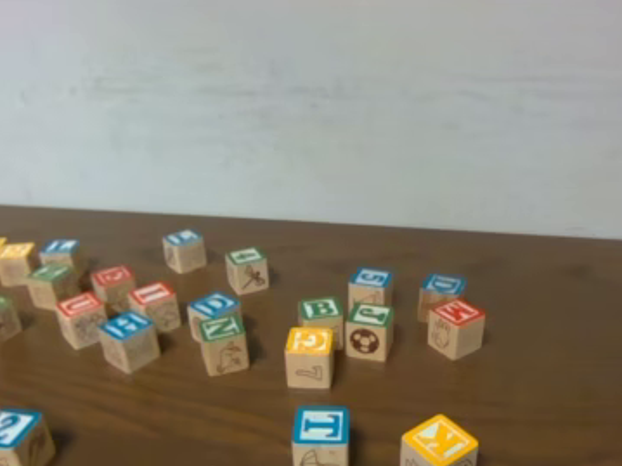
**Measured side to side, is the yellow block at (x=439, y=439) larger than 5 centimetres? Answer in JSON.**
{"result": false}

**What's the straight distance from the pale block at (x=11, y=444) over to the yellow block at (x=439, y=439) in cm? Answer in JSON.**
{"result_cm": 23.2}

